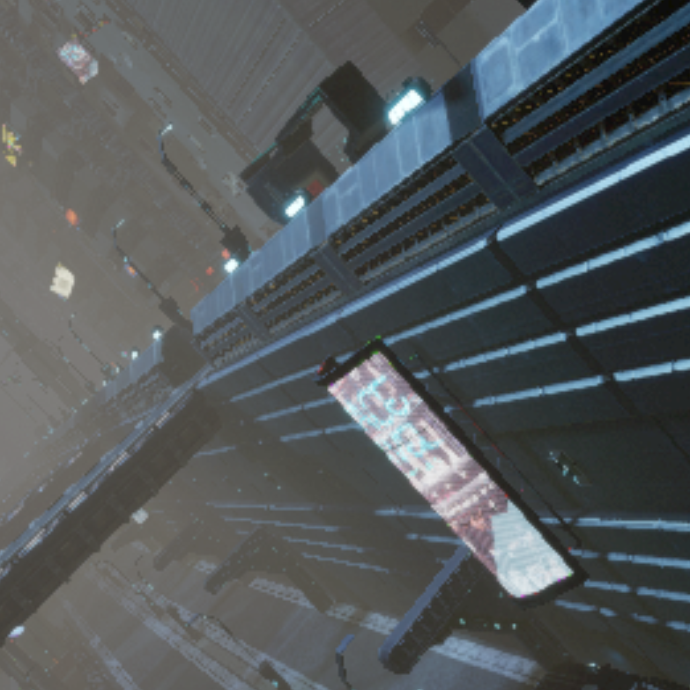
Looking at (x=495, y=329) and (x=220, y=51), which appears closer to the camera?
(x=495, y=329)

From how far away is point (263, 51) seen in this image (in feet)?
109

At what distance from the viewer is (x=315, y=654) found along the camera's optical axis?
118 feet

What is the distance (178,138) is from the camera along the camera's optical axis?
47.1 m

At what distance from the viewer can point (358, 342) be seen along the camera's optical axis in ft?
60.3

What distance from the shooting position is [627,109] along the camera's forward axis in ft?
33.0

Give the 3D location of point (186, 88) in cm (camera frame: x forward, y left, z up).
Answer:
(4301, 829, 1342)

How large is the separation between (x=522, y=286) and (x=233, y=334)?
13.4 metres

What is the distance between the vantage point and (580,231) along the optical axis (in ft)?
36.9

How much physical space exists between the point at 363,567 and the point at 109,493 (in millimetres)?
9473

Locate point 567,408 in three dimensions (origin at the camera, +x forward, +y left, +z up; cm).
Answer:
(1447, -372, -102)

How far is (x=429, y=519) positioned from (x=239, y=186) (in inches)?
1115

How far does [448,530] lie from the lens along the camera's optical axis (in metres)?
22.4

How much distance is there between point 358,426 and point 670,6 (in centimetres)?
1443

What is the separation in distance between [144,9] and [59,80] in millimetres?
13909

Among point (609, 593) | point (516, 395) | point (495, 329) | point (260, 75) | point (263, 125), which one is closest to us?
point (495, 329)

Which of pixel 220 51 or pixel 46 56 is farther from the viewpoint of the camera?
pixel 46 56

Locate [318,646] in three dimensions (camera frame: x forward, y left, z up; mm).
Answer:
(36312, 1177, -12557)

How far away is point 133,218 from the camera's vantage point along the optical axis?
180ft

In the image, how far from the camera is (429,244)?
14.6 metres

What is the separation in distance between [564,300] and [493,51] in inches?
146

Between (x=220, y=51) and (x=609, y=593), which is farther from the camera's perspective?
(x=220, y=51)

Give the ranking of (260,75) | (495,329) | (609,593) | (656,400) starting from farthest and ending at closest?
(260,75), (609,593), (495,329), (656,400)
